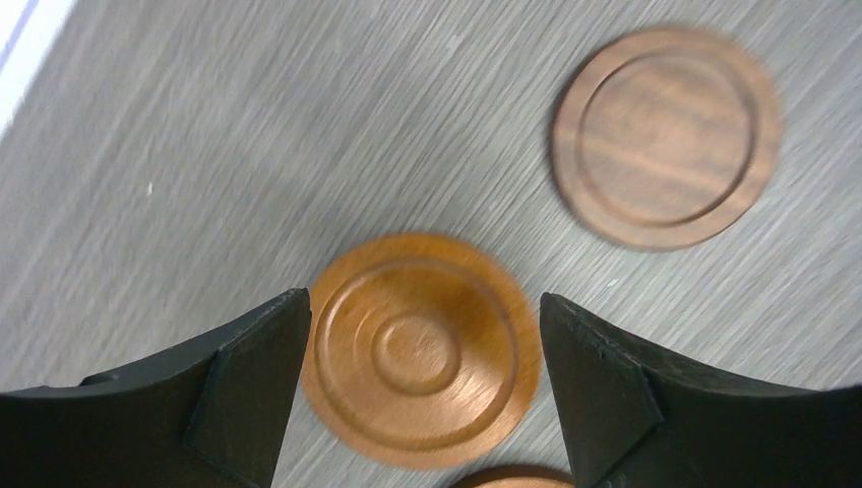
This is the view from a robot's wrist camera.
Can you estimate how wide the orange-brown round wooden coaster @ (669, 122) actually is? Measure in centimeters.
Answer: 8.9
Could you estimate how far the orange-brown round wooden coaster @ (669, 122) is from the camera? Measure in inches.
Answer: 7.1
